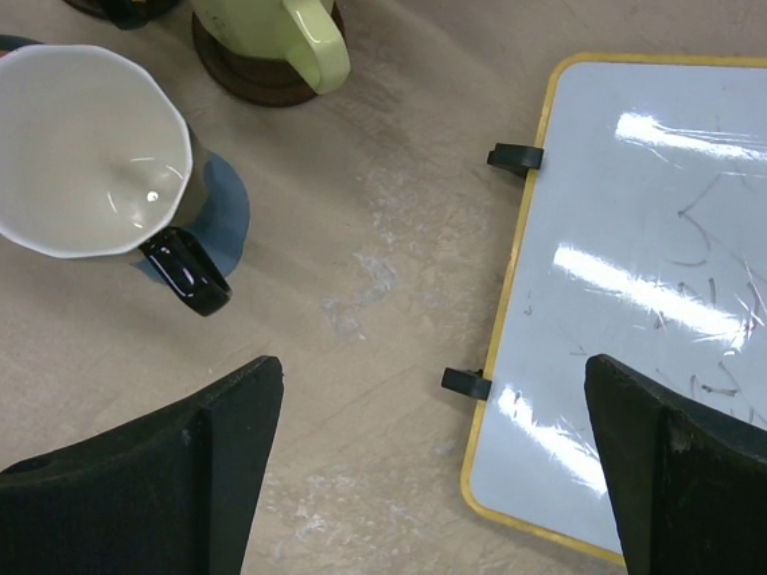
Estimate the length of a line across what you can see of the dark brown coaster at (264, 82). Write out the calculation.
Real size ≈ 7.1 cm
Edge pixels: (195, 45), (304, 101)
Apparent size = √((304 - 195)² + (101 - 45)²) = 123 px
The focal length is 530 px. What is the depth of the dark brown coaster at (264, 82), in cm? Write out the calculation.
Depth = focal length · real size / apparent size = 530 · 7.1 / 123 = 30.6 cm
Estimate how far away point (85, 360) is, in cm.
30.8
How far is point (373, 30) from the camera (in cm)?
34.2
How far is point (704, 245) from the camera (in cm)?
30.0
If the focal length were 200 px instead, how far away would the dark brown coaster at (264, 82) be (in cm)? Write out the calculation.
Depth = focal length · real size / apparent size = 200 · 7.1 / 123 = 11.5 cm
